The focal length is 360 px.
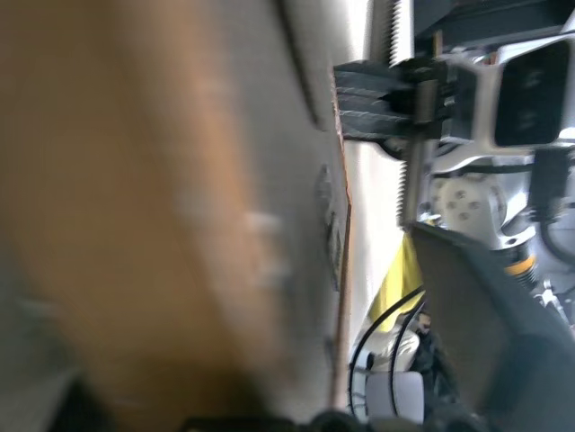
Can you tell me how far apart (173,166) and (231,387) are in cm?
4.0

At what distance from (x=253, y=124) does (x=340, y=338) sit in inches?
2.33

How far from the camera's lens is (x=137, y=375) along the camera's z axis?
0.202ft

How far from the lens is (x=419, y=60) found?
0.176 meters

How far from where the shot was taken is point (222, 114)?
60 mm

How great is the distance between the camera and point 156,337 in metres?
0.062

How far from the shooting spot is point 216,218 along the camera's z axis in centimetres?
6.0

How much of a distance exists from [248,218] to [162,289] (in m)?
0.019

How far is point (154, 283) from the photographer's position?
0.061 meters

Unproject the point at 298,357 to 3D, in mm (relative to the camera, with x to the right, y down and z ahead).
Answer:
(2, 29, 72)

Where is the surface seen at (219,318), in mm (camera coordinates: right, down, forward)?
(-12, 18, 64)

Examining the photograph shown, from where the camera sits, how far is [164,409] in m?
0.062

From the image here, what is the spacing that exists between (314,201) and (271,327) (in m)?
0.038

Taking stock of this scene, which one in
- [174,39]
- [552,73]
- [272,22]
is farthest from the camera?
[552,73]

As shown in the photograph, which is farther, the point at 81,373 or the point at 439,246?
the point at 439,246

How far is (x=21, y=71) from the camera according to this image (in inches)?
2.10

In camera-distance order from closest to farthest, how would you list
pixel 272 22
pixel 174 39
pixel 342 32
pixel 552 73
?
1. pixel 174 39
2. pixel 272 22
3. pixel 552 73
4. pixel 342 32

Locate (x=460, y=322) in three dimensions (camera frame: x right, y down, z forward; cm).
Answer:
(3.8, 2.3, 7.7)

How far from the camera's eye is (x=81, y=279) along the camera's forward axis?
2.38 inches

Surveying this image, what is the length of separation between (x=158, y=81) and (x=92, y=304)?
0.040 m

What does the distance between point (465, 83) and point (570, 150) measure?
0.054 metres

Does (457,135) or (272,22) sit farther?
(457,135)

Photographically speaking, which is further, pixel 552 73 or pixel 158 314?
pixel 552 73
